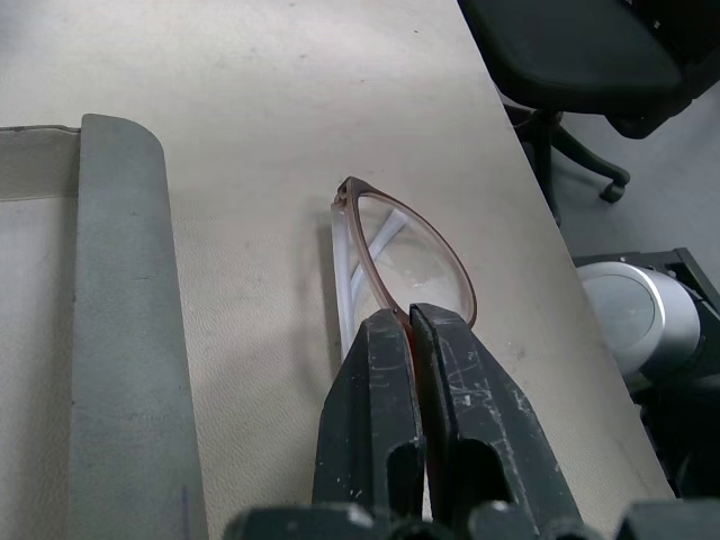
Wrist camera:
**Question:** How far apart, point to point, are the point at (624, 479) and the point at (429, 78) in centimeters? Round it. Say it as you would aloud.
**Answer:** Seventeen centimetres

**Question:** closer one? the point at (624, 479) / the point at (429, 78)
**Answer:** The point at (624, 479)

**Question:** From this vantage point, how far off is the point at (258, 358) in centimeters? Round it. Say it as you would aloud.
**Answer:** Twelve centimetres

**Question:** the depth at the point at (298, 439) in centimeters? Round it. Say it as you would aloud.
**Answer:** Eleven centimetres

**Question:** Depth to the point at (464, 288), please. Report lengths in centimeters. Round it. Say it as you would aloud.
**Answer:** Fourteen centimetres

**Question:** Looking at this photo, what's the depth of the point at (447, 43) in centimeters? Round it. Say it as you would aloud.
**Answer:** Twenty-two centimetres

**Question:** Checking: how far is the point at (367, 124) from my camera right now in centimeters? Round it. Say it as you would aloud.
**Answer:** Eighteen centimetres

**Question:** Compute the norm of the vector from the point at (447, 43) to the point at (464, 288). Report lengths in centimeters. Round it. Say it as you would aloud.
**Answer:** Fourteen centimetres

